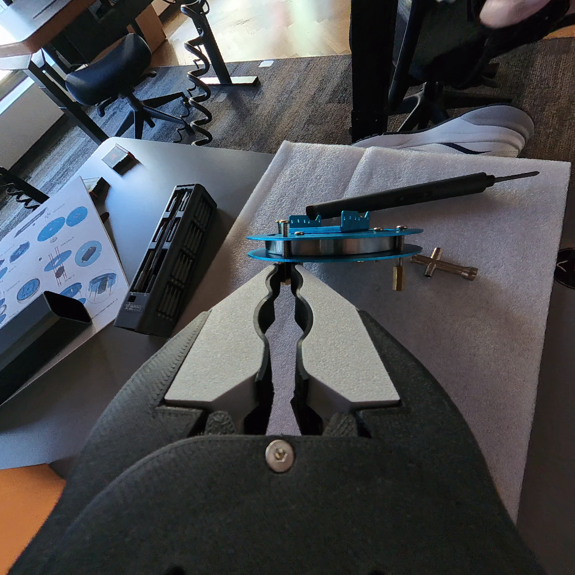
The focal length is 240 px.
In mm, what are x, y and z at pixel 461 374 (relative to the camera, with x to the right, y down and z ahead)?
(119, 60, 165)

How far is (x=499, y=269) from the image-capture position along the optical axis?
0.185 metres

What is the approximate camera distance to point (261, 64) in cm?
183.1

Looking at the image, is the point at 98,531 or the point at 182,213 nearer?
the point at 98,531

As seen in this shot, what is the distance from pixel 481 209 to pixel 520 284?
2.81 inches

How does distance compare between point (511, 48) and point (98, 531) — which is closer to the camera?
point (98, 531)

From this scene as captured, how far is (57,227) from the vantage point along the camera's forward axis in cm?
36.0

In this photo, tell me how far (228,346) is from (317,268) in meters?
0.159

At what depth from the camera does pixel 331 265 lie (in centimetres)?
22.5

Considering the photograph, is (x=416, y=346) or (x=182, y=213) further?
(x=182, y=213)

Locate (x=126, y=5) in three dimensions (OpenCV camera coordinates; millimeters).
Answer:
(-657, -1149, 984)

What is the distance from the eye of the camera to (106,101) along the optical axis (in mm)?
1476

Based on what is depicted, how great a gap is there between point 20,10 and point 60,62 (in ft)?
1.840

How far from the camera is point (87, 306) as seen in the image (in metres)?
0.295

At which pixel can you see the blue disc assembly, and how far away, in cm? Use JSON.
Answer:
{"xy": [334, 241], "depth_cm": 12.8}

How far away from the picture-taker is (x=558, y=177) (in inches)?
7.86

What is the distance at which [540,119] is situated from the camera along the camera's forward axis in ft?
3.342

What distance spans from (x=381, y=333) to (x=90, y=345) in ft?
1.044
